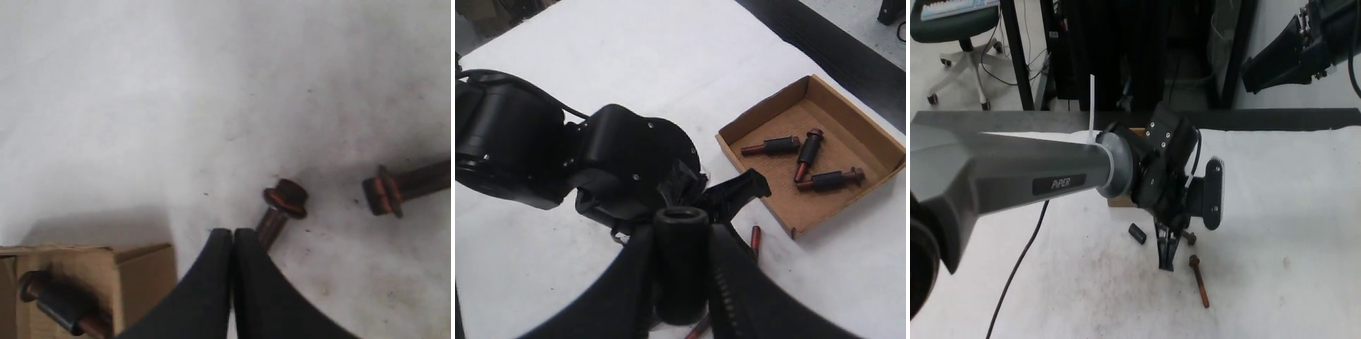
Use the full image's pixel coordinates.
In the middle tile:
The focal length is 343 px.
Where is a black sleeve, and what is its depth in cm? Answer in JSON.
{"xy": [680, 278], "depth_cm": 10.6}
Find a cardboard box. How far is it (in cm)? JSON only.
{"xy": [786, 212], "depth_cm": 41.4}
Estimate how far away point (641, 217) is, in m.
0.246
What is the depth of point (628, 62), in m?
0.602
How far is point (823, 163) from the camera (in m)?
0.433
